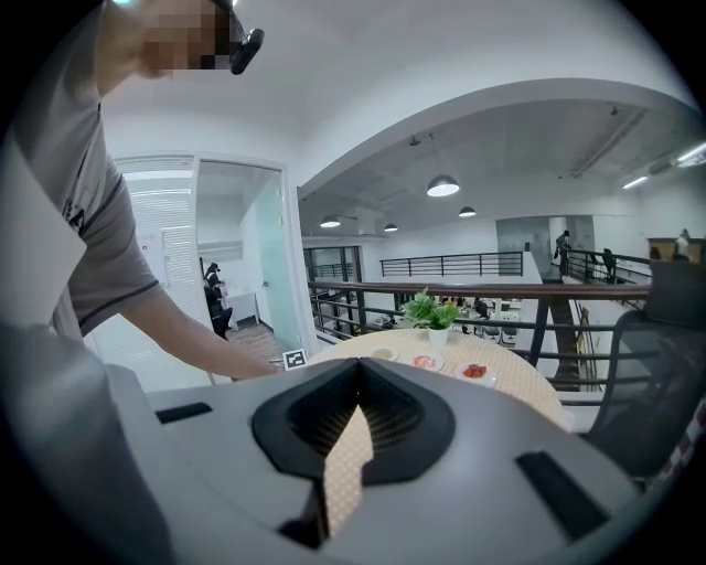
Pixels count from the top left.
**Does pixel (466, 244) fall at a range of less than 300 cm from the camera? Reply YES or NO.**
NO.

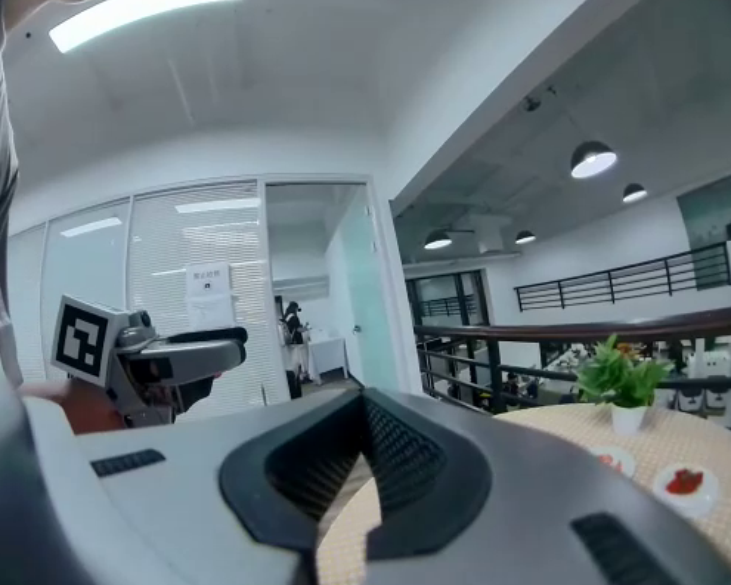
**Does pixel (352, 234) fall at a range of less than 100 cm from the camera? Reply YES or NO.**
NO.

